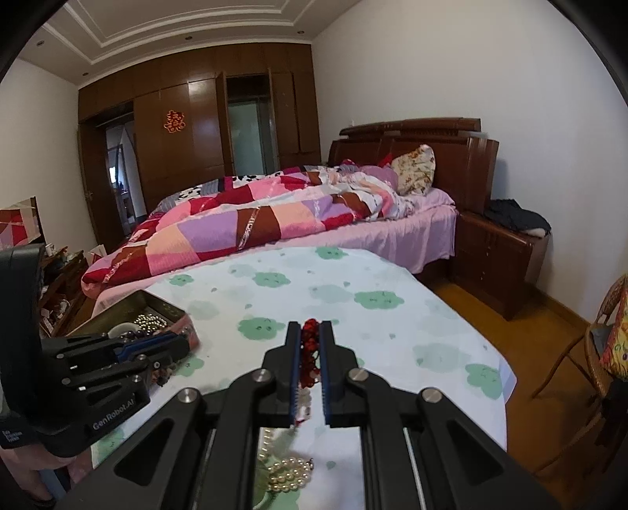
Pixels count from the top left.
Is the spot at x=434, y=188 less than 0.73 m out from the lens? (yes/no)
No.

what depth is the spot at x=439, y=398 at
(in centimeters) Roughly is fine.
6 cm.

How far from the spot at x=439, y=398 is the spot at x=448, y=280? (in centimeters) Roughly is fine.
157 cm.

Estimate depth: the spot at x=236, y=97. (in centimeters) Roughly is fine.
294 cm.

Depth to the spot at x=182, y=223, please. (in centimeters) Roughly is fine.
91 cm.

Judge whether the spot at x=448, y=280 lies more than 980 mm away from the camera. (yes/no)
Yes.

